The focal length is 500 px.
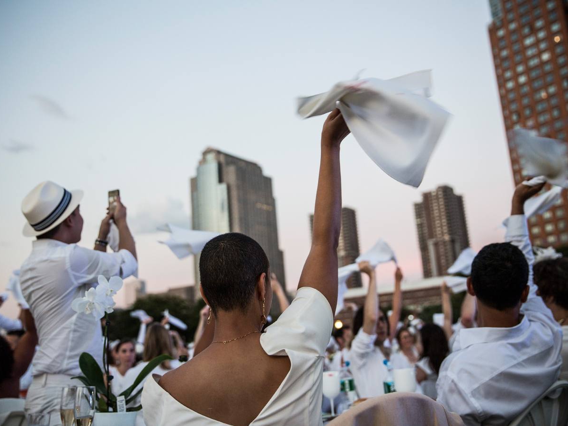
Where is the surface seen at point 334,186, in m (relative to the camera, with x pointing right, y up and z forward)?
(0.19, 0.10, 1.90)

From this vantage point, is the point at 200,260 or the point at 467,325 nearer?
the point at 200,260

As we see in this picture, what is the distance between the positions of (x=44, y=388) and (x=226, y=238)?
1.88m

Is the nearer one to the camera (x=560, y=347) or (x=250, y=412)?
(x=250, y=412)

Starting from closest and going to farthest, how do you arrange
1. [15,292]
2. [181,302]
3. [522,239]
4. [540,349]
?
[540,349] → [522,239] → [15,292] → [181,302]

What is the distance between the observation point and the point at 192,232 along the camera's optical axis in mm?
3753

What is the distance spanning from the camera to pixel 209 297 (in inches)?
72.2

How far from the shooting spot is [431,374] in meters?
5.34

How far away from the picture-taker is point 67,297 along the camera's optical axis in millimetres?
3171

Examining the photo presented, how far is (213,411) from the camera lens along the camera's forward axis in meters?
1.68

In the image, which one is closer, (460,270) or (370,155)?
(370,155)

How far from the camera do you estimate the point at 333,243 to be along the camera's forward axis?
1.88 meters

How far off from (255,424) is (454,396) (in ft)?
4.64

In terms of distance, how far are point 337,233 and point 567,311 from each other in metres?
2.57

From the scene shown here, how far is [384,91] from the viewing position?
1.65m

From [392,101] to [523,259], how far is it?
1631 mm

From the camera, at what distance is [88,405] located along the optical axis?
225 cm

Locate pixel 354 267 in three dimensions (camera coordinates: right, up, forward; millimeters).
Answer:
(789, -609, 5617)

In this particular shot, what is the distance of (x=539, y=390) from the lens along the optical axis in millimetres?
2619

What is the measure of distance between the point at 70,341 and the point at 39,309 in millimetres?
309

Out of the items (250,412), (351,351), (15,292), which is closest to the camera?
(250,412)

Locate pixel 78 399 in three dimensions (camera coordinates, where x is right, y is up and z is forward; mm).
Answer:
(-903, -818, 2221)

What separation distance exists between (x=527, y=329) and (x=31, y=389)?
288cm
